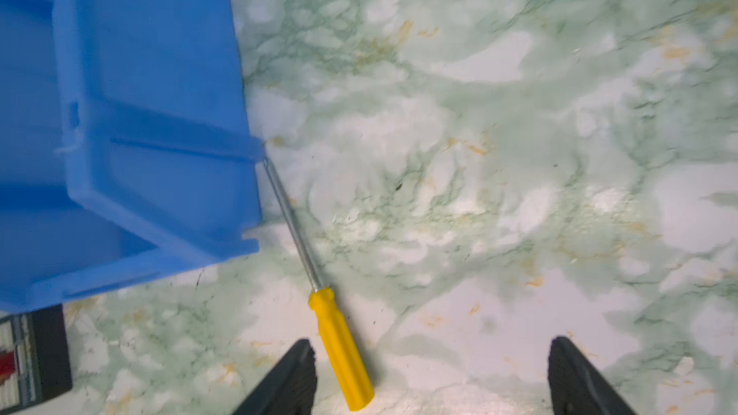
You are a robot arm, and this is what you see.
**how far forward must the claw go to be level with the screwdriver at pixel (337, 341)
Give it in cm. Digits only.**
8.0

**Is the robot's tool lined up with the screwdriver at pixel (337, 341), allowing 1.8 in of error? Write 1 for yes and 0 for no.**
0

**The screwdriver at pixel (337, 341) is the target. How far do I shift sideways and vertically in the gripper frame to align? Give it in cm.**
left by 4.4, down by 9.5

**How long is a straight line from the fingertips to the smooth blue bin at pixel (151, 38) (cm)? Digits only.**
20.3

